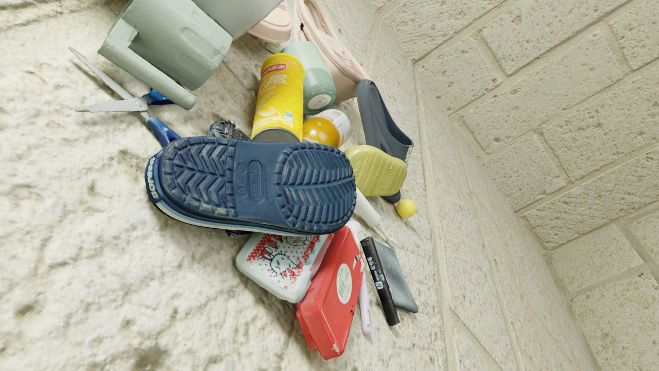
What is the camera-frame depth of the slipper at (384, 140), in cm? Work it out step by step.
Edges: (363, 79), (398, 201)
Real span across the view ≈ 25.9 cm
Span in pixels = √((398 − 363)² + (201 − 79)²) = 127 px
Focal length ≈ 470 px
Distance = focal length × real span ÷ span in pixels = 470 × 25.9 ÷ 127 = 95.9 cm
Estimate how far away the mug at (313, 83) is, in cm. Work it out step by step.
Edges: (298, 41), (323, 110)
Real span across the view ≈ 13.1 cm
Span in pixels = √((323 − 298)² + (110 − 41)²) = 73 px
Distance = focal length × real span ÷ span in pixels = 470 × 13.1 ÷ 73 = 84.3 cm
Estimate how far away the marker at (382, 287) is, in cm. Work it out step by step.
Edges: (366, 238), (394, 325)
Real span across the view ≈ 13.6 cm
Span in pixels = √((394 − 366)² + (325 − 238)²) = 91 px
Distance = focal length × real span ÷ span in pixels = 470 × 13.6 ÷ 91 = 70.2 cm
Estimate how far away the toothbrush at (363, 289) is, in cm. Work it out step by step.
Edges: (352, 220), (370, 335)
Real span across the view ≈ 16.8 cm
Span in pixels = √((370 − 352)² + (335 − 220)²) = 116 px
Distance = focal length × real span ÷ span in pixels = 470 × 16.8 ÷ 116 = 68.1 cm
